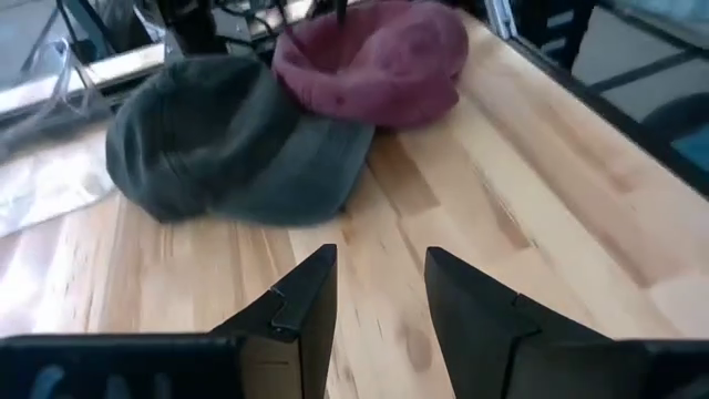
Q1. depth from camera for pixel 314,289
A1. 7.6 cm

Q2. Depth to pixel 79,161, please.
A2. 42.4 cm

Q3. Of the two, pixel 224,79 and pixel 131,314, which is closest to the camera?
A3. Pixel 131,314

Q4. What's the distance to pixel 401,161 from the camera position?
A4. 34.9 cm

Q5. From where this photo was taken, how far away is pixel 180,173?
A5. 30.3 cm

